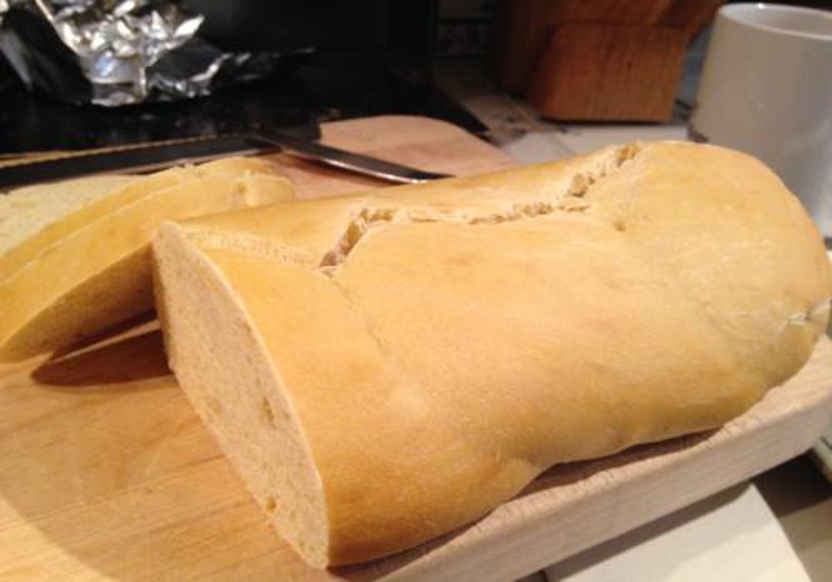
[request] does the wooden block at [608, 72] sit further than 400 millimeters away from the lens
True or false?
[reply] true
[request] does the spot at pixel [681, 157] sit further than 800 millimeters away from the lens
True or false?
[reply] false
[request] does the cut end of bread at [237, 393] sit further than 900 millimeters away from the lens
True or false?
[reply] false
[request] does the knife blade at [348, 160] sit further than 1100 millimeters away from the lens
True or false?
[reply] false
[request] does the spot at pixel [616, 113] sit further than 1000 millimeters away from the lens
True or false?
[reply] false
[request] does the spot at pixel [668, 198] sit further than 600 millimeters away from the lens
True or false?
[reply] false
